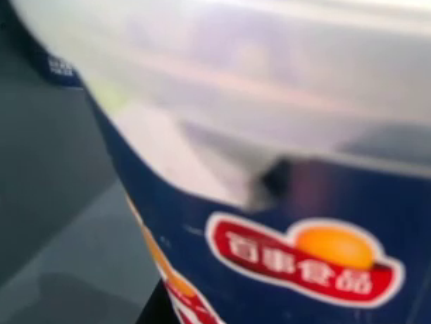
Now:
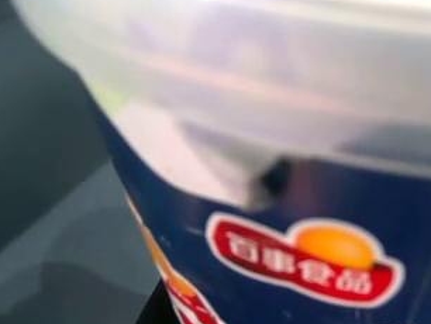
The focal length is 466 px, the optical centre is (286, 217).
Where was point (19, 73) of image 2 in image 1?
[11, 104]
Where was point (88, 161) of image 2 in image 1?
[83, 191]
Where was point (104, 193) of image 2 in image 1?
[102, 223]
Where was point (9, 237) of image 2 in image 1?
[8, 272]
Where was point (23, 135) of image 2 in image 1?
[18, 168]
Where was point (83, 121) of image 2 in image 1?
[78, 150]
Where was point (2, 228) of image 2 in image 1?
[0, 264]
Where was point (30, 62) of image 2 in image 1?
[22, 92]
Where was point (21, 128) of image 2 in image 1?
[16, 160]
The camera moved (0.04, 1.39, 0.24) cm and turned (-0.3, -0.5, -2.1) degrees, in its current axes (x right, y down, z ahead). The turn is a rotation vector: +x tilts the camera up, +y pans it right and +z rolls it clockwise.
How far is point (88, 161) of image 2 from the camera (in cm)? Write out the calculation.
Match in image 1: (83, 191)
Lens distortion: small
With the camera's turn undone = (83, 191) rotated by (0.3, 0.5, 2.1) degrees = (89, 181)
Disparity in y = 181 - 161 = 20 px
Pixels from centre = 181 - 217 = -36 px
Depth = (focal length * move down - pixels from centre * move ahead) / disparity = (466 * 1.39 - (-36) * 0.24) / 20 = (647.74 - (-8.64)) / 20 = 656.38 / 20 = 32.8 cm
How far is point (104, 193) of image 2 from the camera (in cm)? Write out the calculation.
Match in image 1: (102, 223)
Lens distortion: small
With the camera's turn undone = (102, 223) rotated by (0.3, 0.5, 2.1) degrees = (107, 214)
Disparity in y = 214 - 193 = 21 px
Pixels from centre = 214 - 217 = -3 px
Depth = (focal length * move down - pixels from centre * move ahead) / disparity = (466 * 1.39 - (-3) * 0.24) / 21 = (647.74 - (-0.72)) / 21 = 648.46 / 21 = 30.9 cm
